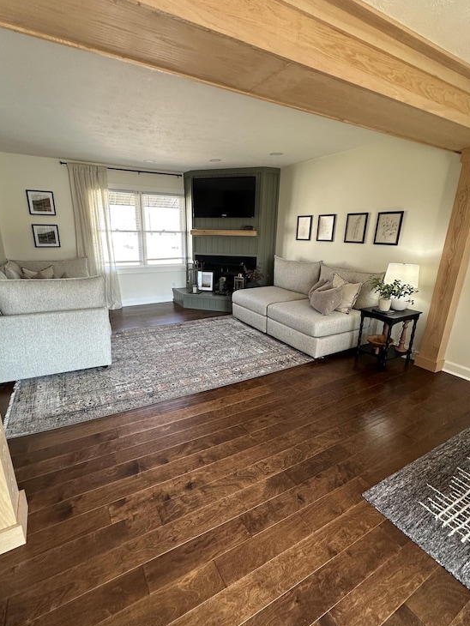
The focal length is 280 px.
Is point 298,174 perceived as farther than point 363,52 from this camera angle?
Yes

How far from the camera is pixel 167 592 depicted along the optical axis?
1130mm

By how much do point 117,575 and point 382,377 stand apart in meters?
2.72

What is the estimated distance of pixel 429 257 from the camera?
3173 mm

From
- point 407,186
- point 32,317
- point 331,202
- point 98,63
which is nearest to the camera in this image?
point 98,63

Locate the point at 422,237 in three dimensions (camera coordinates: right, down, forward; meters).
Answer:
(2.08, -0.84, 3.21)

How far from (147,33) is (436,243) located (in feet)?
10.6

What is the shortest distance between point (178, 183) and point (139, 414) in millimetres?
4694

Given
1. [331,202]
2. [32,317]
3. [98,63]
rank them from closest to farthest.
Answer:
[98,63] < [32,317] < [331,202]

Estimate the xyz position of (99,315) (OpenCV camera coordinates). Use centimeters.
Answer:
(-134, 2, 272)

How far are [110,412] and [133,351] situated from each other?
46.6 inches

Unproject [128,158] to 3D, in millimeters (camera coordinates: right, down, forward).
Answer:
(-1670, -2400, 4325)

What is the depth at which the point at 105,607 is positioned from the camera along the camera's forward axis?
107cm

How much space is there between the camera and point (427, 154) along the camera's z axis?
309 cm

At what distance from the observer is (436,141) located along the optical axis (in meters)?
2.44

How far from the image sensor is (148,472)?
5.51 ft

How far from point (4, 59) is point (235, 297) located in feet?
11.2

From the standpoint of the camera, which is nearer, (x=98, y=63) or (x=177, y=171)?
(x=98, y=63)

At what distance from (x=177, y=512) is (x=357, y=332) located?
2867 millimetres

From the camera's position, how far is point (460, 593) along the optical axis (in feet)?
3.92

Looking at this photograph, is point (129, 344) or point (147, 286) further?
point (147, 286)

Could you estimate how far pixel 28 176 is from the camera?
4300mm

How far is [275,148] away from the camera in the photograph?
381 cm
